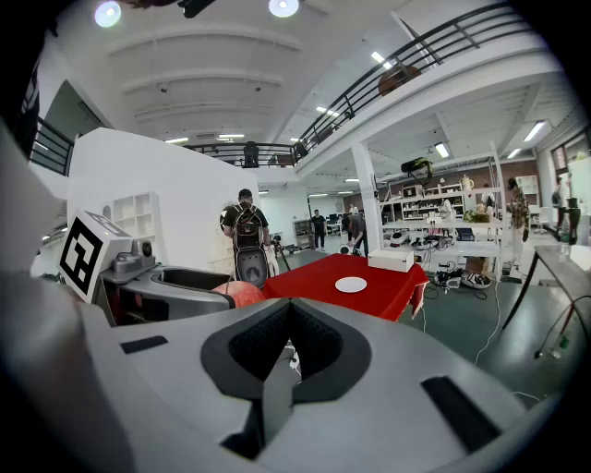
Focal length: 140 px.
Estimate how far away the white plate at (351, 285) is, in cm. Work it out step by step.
Real size ≈ 15.3 cm
Edge pixels: (335, 285), (366, 285)
Apparent size = 366 - 335 = 31 px
Distance = focal length · real size / apparent size = 140 · 15.3 / 31 = 69.1 cm
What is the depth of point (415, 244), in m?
1.836
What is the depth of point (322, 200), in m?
6.229
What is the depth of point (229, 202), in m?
2.116
